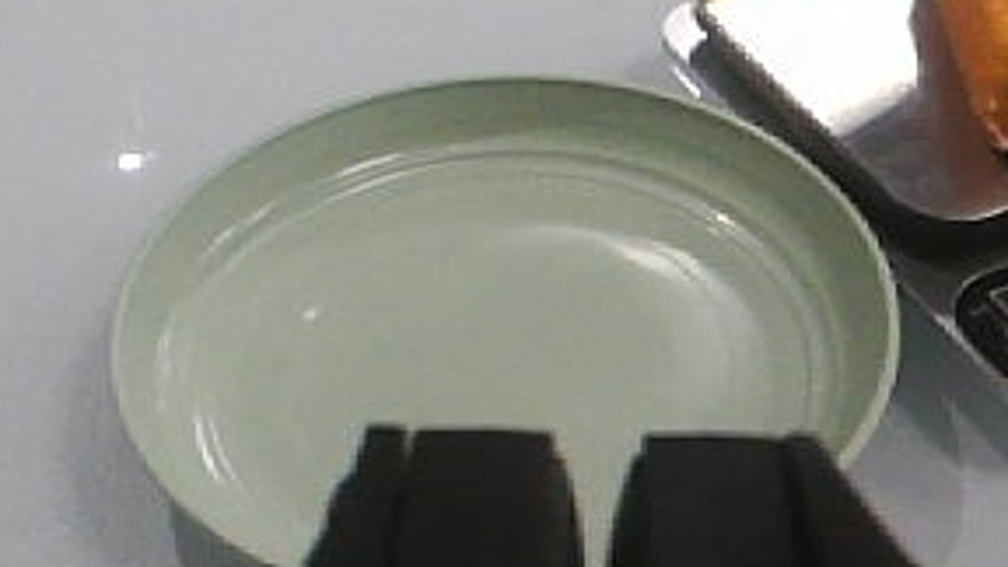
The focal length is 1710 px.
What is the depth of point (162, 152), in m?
0.534
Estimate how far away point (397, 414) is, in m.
0.432
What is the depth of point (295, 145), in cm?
49.0
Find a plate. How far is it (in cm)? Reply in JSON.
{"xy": [600, 264], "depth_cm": 47.7}
